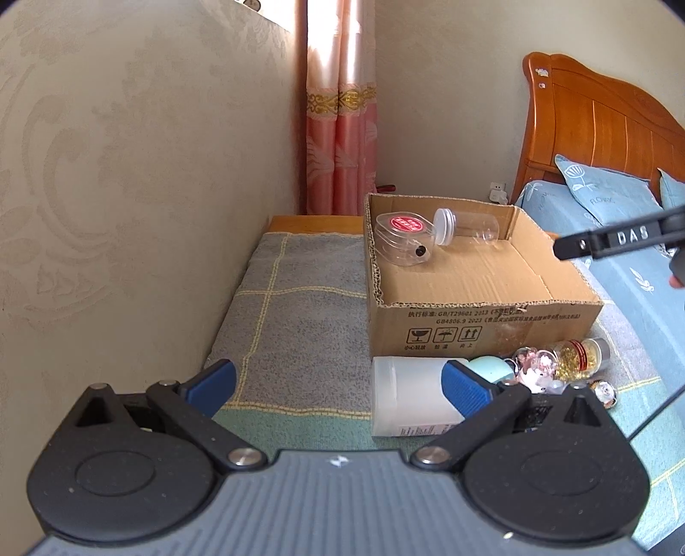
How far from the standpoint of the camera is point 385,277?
0.378m

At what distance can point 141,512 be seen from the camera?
0.037m

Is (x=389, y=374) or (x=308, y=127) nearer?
(x=389, y=374)

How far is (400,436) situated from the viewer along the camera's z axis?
0.793 feet

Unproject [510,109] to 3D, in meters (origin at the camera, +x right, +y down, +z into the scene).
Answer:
(0.796, -0.824, 1.152)

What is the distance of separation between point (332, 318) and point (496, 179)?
142.7 cm

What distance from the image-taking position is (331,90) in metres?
0.628

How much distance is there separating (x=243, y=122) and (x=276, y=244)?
0.187 metres

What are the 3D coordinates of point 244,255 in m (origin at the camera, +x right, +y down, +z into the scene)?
(-0.130, -0.043, 0.430)

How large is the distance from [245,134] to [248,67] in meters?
0.100

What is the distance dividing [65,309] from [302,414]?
0.203m

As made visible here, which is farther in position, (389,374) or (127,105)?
(389,374)

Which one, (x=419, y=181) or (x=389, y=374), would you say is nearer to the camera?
(x=389, y=374)

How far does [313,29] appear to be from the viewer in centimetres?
55.4

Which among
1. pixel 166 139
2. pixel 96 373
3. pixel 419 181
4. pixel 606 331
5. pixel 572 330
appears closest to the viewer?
pixel 96 373

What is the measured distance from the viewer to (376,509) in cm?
4.6

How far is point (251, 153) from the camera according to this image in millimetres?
420

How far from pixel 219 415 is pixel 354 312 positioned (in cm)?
18.0

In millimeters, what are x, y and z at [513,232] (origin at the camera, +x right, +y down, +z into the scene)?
(287, -89, 462)

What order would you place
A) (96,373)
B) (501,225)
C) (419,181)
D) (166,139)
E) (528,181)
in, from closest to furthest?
(96,373), (166,139), (501,225), (528,181), (419,181)

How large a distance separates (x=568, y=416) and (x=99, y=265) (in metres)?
0.229

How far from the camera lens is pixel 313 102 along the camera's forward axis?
0.653 metres

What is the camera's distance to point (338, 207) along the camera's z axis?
82.3cm
